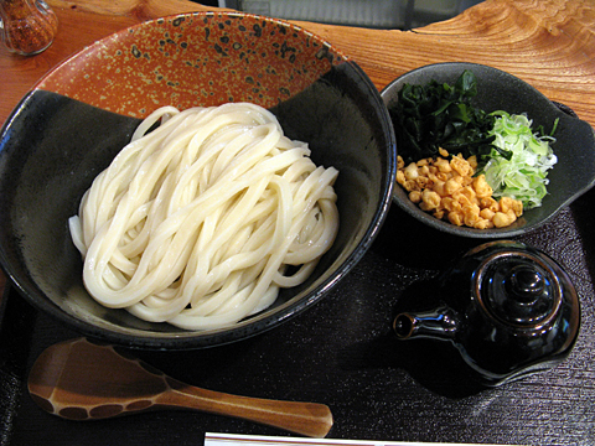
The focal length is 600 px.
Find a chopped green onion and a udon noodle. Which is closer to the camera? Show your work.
Chopped green onion: at (518, 160), depth ≈ 40.6 cm
Udon noodle: at (203, 217), depth ≈ 34.1 cm
Compare the depths: 34.1 < 40.6
Closer to the camera: udon noodle
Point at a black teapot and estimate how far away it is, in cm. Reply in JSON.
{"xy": [502, 312], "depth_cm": 30.9}
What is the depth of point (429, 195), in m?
0.380
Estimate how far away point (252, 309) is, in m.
0.331
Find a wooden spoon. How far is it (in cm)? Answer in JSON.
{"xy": [148, 388], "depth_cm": 32.7}
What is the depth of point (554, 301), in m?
0.311
